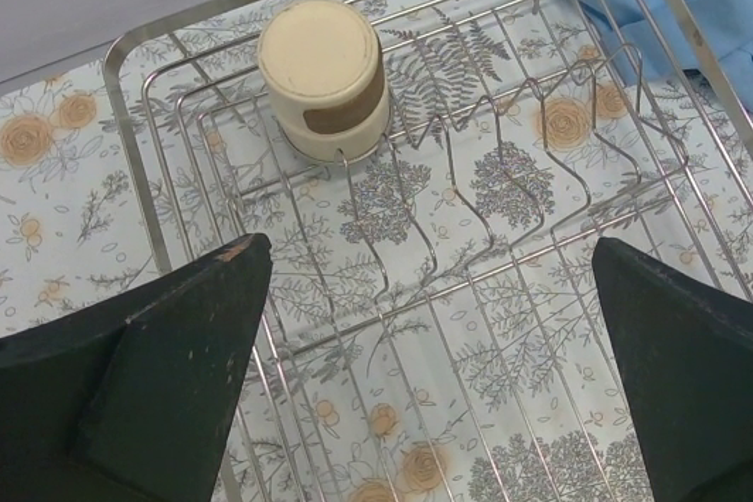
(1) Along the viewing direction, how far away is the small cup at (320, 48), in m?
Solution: about 0.29 m
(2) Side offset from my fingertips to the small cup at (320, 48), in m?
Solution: 0.06 m to the left
